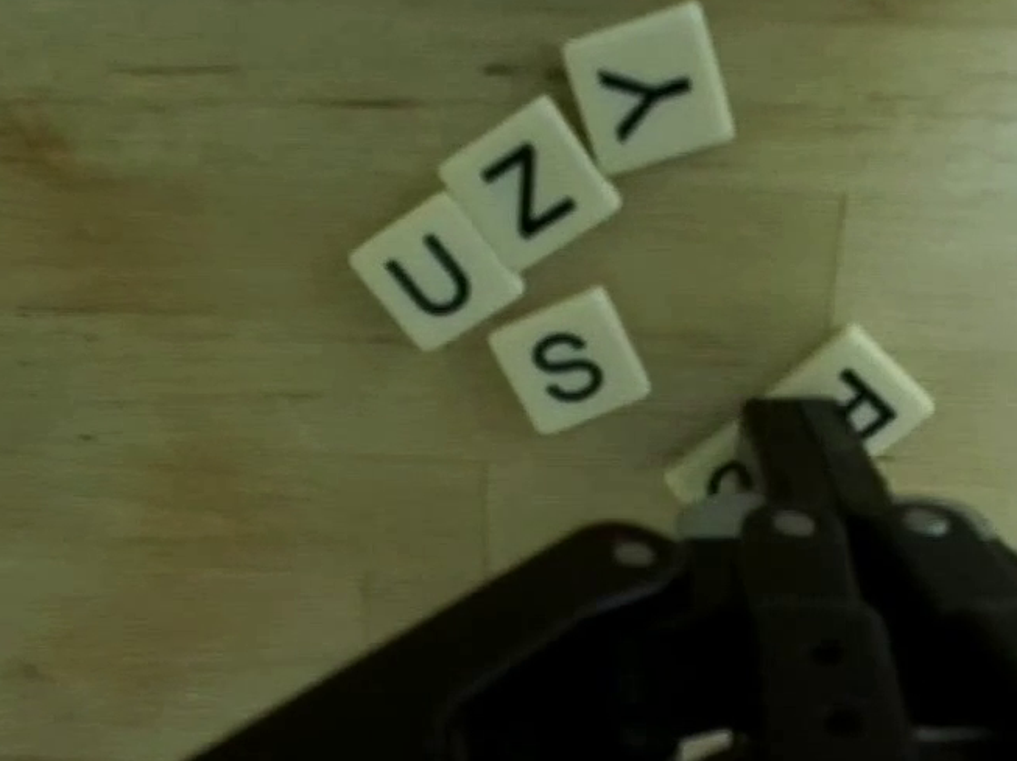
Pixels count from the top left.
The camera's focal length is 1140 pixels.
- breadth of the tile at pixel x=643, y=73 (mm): 19
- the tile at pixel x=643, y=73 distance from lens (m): 0.15
